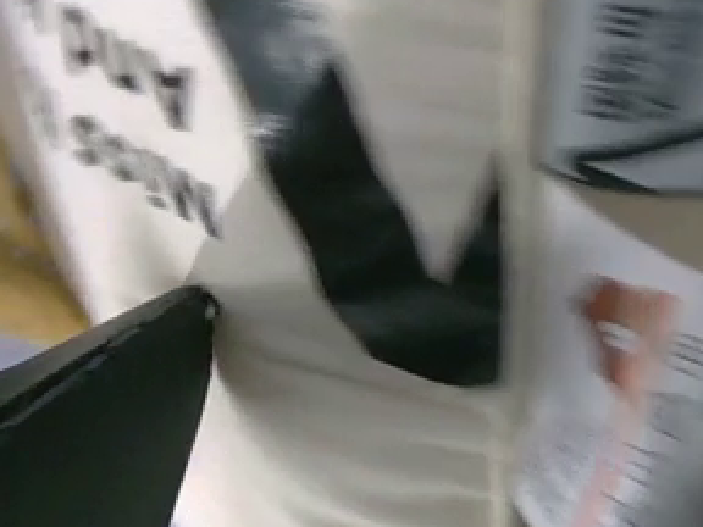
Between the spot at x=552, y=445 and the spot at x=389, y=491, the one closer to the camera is the spot at x=552, y=445.
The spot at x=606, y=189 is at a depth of 9.4 cm.
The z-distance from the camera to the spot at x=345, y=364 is 13.1 cm.
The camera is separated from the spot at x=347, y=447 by 13.9 cm.
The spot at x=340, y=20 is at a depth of 10.2 cm.
